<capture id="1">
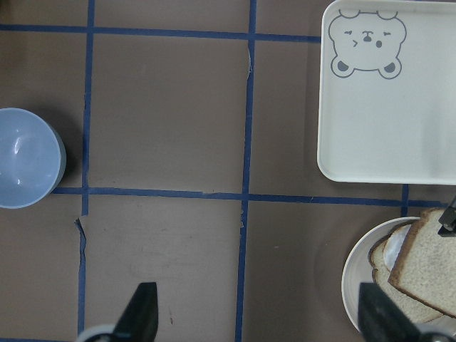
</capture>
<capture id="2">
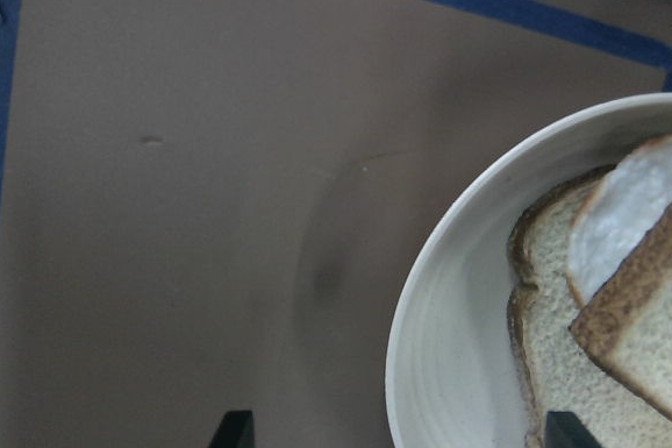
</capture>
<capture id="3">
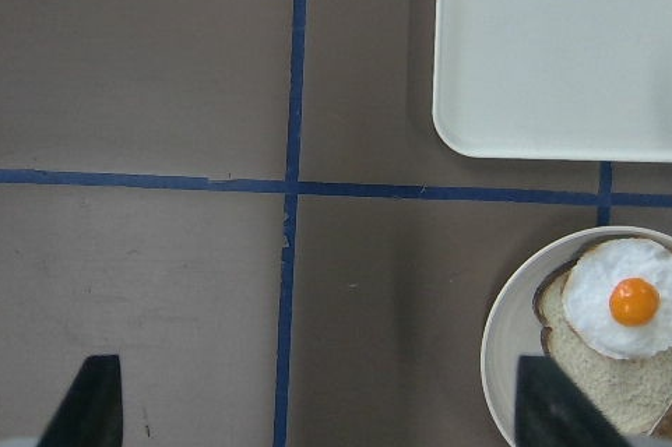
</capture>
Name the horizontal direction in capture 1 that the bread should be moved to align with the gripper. left
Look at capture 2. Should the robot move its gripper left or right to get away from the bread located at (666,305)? left
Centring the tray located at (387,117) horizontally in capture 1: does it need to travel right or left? left
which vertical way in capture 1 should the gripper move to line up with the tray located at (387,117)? up
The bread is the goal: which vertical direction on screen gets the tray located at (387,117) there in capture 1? down
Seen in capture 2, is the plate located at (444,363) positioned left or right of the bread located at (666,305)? left
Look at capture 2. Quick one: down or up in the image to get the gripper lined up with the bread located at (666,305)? up
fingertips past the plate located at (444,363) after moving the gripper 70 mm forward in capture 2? Yep
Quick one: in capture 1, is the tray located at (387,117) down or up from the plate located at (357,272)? up
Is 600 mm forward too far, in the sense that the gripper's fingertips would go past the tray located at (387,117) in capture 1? Yep
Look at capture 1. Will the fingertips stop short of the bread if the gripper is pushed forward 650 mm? Nope
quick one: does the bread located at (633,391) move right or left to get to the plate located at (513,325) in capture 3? left
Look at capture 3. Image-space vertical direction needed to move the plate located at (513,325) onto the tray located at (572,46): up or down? up
